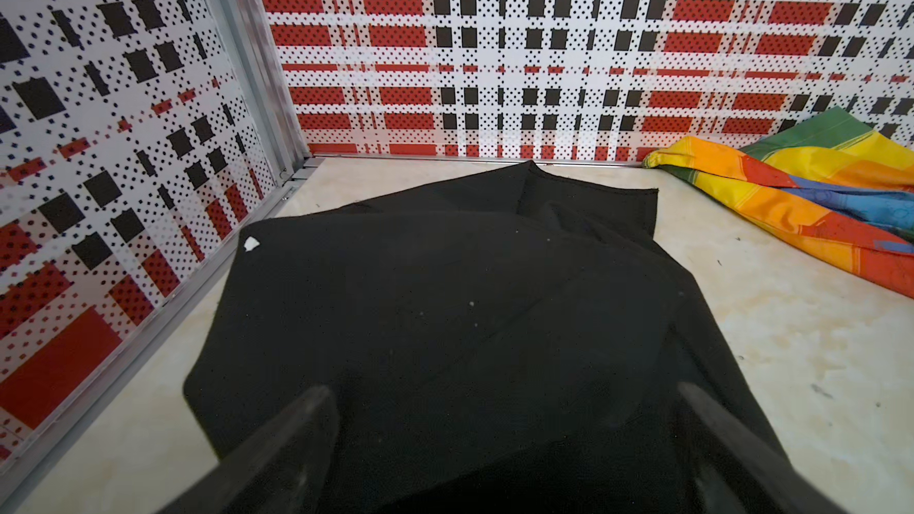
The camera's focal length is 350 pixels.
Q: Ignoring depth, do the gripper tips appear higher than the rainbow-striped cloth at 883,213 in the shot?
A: no
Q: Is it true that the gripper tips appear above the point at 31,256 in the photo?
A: no
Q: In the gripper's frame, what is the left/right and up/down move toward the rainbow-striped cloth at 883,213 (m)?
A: right 0.372 / down 0.065
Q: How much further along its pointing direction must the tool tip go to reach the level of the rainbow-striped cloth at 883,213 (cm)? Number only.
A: 23.0
